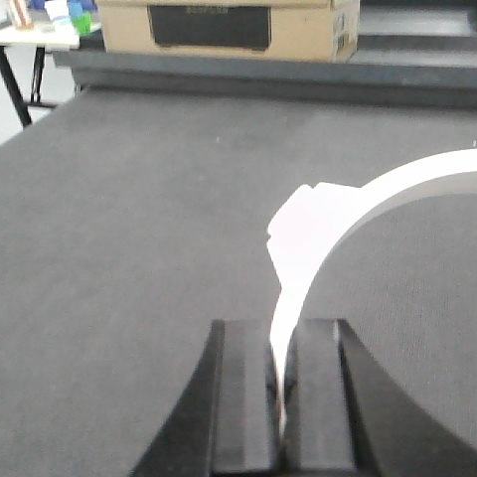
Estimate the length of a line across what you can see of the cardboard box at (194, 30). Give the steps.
True span ≈ 50.4 cm
Edge pixels: (103, 30), (357, 30)
Span in the image = 357 - 103 = 254 px
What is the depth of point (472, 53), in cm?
102.4
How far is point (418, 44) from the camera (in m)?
1.046
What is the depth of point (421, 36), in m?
1.039
